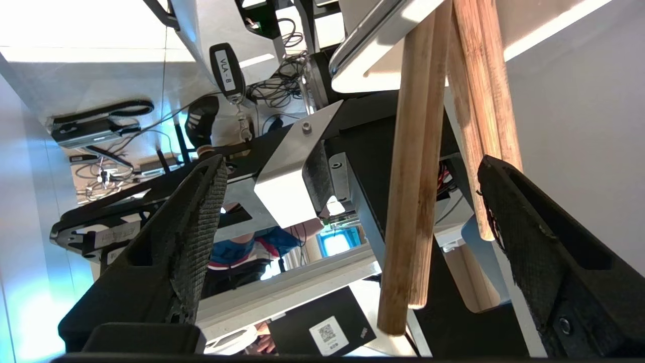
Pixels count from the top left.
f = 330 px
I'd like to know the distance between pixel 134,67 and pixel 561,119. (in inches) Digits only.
46.1
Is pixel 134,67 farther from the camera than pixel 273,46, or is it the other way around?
pixel 134,67
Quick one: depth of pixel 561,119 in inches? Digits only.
5.3
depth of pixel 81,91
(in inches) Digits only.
41.5
